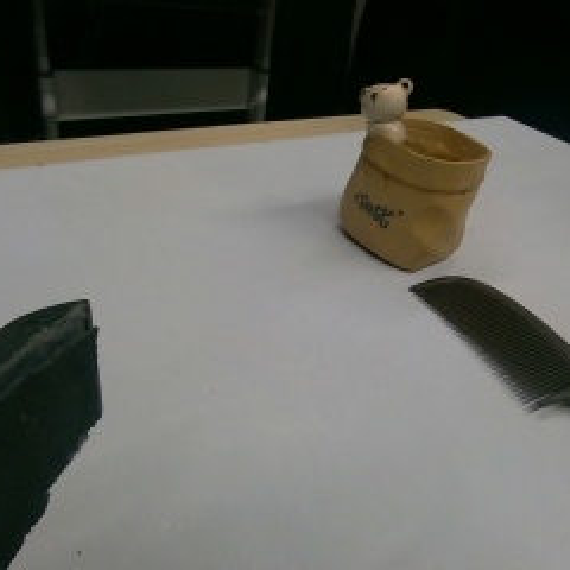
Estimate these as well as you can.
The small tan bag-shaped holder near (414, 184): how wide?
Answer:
roughly 7.4 centimeters
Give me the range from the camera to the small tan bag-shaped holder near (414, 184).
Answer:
roughly 30.0 centimeters
